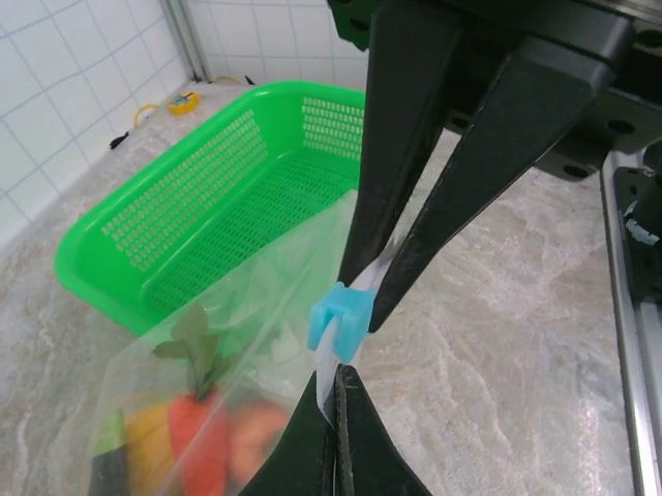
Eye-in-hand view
| fingertips to the metal rail located at (631,341) along approach axis | 8.4 in. |
| L/R offset from the fingertips to the metal rail located at (631,341) | 10.6 in to the right. |
| jaw tips to the blue slider located at (342,316) forward along the gripper's axis | 0.4 in. |
